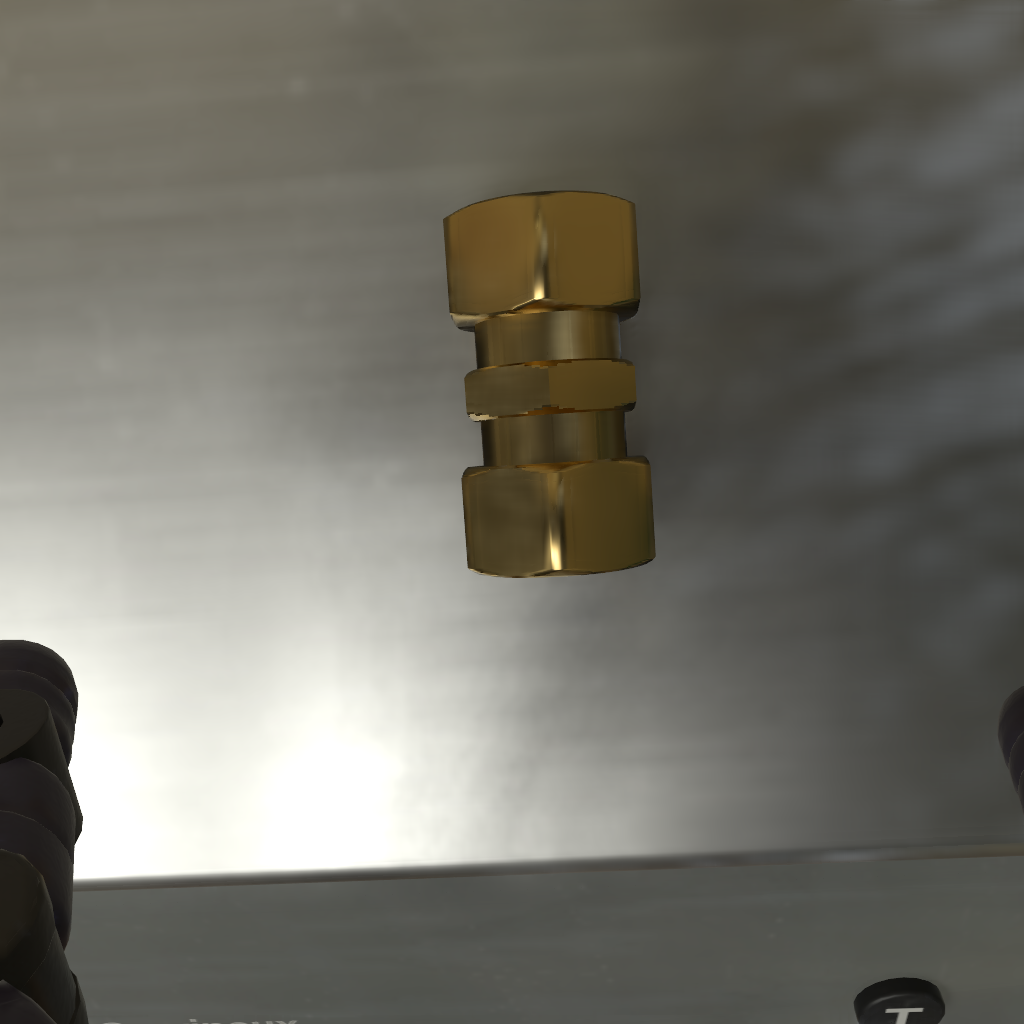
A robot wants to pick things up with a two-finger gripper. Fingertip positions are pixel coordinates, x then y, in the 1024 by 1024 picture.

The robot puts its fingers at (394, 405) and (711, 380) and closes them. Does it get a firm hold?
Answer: Yes

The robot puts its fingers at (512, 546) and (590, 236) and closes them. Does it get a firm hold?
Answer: No

